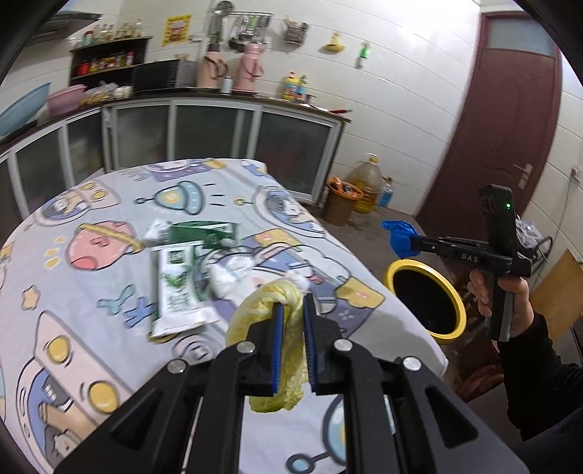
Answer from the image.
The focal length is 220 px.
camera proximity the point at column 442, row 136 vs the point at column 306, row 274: The point at column 306, row 274
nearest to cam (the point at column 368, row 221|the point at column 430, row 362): The point at column 430, row 362
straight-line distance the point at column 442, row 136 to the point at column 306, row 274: 2.15 m
